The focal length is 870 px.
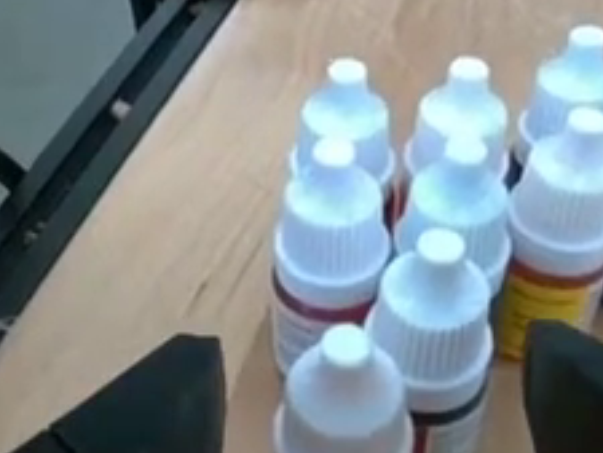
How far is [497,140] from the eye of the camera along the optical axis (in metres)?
0.137

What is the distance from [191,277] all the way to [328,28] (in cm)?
9.1

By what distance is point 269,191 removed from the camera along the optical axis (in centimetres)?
18.7

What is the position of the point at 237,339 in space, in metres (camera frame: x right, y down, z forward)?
(-0.012, 0.020, 0.159)

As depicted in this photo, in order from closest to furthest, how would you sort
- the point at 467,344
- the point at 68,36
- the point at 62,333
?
the point at 467,344 < the point at 62,333 < the point at 68,36

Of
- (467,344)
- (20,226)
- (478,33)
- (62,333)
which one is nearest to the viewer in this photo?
(467,344)

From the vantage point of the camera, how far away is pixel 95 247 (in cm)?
17.6

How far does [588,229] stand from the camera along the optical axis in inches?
5.19

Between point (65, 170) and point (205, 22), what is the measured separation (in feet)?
0.210

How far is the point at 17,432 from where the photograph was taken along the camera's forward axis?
146 mm

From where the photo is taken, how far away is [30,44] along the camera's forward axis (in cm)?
165.3

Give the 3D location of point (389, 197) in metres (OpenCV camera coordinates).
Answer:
(0.014, -0.005, 0.141)

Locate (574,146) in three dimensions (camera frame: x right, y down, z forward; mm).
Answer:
(40, -12, 129)

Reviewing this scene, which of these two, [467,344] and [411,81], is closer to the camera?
[467,344]

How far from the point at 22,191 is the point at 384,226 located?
9.4 centimetres

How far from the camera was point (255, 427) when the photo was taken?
0.479 feet

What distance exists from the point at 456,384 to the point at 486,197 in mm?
27

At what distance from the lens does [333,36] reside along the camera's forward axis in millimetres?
228

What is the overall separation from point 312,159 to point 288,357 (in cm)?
3.6

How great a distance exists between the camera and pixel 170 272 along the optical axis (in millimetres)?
171

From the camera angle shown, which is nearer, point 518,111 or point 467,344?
point 467,344
